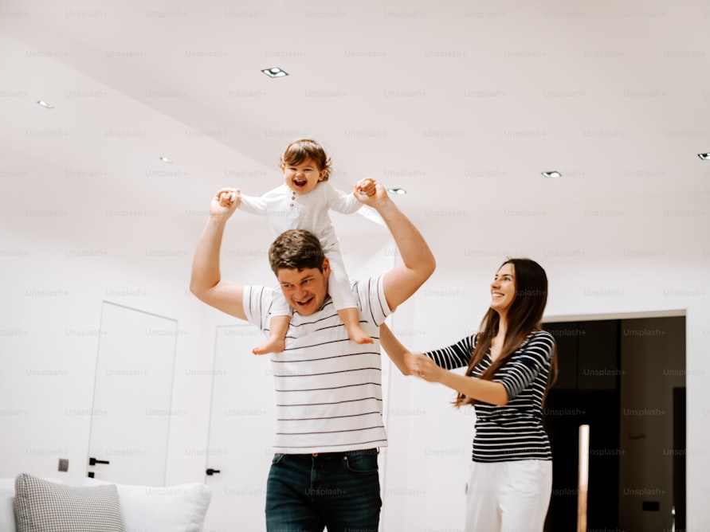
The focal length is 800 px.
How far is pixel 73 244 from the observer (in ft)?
19.0

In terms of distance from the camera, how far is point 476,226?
650 centimetres

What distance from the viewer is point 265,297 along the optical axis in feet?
6.91

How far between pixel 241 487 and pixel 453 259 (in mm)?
2608

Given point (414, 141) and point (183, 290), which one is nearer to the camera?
point (414, 141)

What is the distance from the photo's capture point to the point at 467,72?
4.08 meters

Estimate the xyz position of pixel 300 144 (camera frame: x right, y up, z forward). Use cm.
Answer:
(-15, 32, 214)

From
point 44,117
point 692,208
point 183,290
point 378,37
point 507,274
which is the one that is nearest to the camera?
point 507,274

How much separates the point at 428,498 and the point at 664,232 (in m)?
2.69

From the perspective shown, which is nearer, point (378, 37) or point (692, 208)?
point (378, 37)

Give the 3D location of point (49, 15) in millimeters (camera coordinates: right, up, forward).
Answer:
(-1378, 1129, 3642)

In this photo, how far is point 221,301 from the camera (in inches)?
83.4

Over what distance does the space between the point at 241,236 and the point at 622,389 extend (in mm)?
3510

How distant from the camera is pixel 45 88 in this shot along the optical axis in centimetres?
430

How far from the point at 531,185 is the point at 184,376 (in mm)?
3336

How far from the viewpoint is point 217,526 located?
681 centimetres

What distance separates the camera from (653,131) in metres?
4.68

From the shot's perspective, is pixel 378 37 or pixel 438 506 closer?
pixel 378 37

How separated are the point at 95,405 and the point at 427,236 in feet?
9.61

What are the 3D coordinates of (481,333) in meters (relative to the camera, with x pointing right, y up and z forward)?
(0.42, -0.22, 2.63)

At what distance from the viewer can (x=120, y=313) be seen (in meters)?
6.19

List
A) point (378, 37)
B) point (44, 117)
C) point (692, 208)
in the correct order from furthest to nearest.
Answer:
point (692, 208) → point (44, 117) → point (378, 37)

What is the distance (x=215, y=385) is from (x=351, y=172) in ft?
8.18
